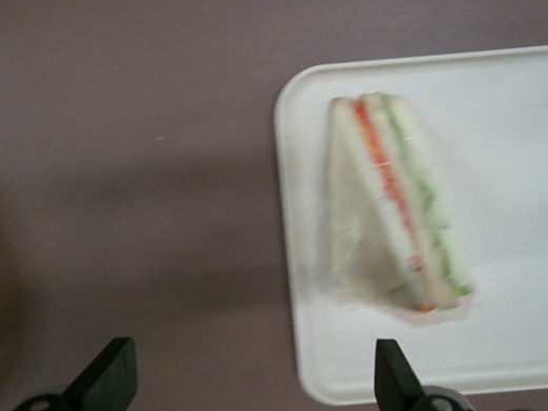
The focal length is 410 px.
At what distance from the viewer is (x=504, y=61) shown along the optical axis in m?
0.276

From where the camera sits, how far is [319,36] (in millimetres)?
276

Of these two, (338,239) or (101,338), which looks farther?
(101,338)

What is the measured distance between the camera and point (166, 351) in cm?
33.8

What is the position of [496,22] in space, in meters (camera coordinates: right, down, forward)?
(0.151, -0.124, 0.271)

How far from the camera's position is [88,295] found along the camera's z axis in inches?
12.87

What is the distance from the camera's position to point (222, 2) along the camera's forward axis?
273 mm

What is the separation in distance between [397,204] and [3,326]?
0.324 metres

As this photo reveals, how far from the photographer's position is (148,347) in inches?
13.29

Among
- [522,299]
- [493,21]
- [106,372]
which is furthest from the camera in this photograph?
[522,299]

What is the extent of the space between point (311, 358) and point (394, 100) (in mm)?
212

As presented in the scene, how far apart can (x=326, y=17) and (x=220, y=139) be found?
0.110m

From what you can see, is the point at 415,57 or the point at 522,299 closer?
the point at 415,57

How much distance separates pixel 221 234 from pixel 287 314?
85 millimetres

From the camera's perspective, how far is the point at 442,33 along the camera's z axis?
0.273 m

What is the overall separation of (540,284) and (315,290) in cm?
17.9

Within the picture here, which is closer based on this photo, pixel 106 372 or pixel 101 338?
pixel 106 372

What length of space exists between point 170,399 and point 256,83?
0.890 feet

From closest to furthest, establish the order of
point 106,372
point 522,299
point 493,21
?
1. point 106,372
2. point 493,21
3. point 522,299

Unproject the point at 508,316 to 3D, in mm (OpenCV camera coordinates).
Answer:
(190, 91, 320)

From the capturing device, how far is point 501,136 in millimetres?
287

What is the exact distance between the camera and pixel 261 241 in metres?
0.313

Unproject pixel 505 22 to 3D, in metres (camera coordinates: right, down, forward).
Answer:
(0.157, -0.124, 0.271)
